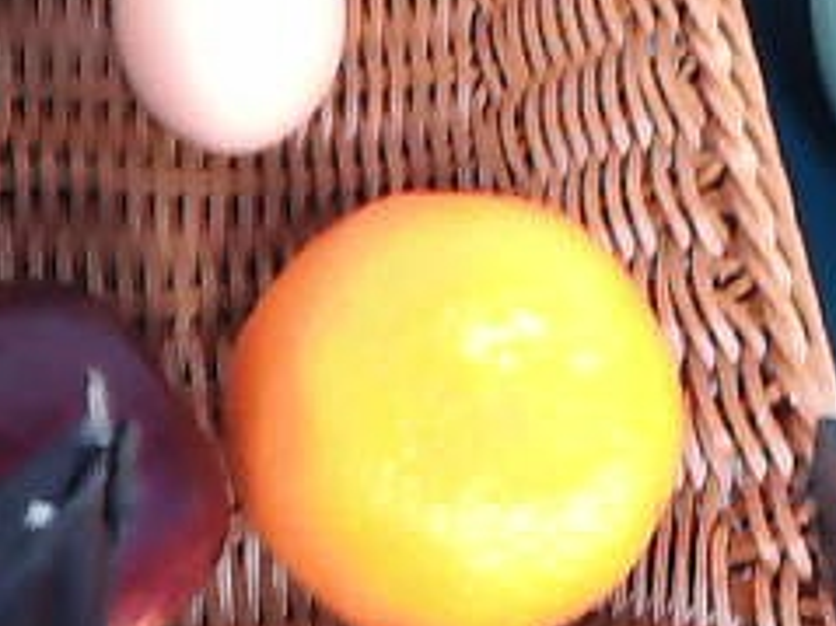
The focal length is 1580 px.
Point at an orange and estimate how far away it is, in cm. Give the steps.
Pixel: (456, 414)
Endpoints: (294, 257), (618, 581)
Size in the image = sqrt((618 - 294)**2 + (581 - 257)**2) = 458 px
Real size ~ 7.5 cm
Depth = focal length * real size / size in the image = 1580 * 7.5 / 458 = 25.9 cm
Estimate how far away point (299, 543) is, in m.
0.253
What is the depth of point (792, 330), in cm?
28.7
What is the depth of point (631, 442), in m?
0.257
